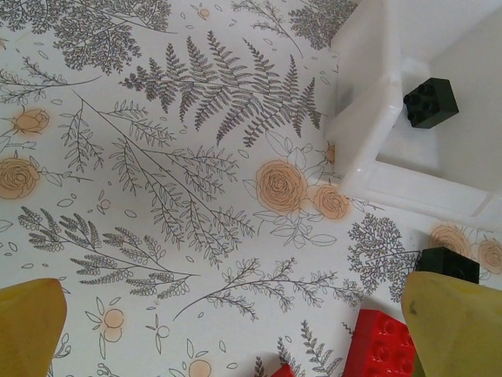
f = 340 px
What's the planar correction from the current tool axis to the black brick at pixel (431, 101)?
right 6.5 inches, then up 0.0 inches

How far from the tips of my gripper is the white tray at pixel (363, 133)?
about 6.2 inches

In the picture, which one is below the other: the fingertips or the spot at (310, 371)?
the spot at (310, 371)

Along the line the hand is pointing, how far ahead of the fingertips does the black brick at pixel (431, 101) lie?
about 8.0 inches

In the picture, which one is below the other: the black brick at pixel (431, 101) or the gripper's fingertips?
the gripper's fingertips

